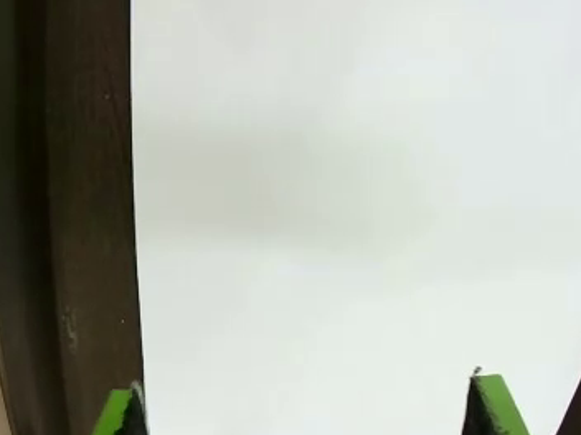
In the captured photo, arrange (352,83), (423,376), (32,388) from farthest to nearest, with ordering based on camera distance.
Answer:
(423,376) → (32,388) → (352,83)

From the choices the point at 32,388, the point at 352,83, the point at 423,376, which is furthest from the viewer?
the point at 423,376

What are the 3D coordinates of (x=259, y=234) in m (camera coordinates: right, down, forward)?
(-0.011, 0.006, 0.211)

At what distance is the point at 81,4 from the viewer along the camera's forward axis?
6.55 inches

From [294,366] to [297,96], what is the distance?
11.3 centimetres

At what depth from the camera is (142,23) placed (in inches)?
6.79

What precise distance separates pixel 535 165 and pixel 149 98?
0.473 feet

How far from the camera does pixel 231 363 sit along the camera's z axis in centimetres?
23.5

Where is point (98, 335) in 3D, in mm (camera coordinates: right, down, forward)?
(-75, 46, 220)

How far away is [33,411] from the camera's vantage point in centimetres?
22.1

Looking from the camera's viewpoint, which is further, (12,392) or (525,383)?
(525,383)

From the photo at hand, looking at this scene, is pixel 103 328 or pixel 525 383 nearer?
pixel 103 328

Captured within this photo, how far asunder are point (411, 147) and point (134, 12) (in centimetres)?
10.4

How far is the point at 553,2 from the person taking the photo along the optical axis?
7.41 inches

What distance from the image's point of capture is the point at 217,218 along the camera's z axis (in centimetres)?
20.6

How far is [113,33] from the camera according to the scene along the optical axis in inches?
6.78

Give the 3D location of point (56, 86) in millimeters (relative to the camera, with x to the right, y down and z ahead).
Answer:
(-74, -42, 176)

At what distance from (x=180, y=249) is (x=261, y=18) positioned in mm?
85

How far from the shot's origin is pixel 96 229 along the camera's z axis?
0.657ft

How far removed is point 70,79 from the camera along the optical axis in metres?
0.176

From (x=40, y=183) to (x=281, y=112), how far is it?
0.084 m

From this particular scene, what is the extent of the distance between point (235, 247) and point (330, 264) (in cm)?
3.7
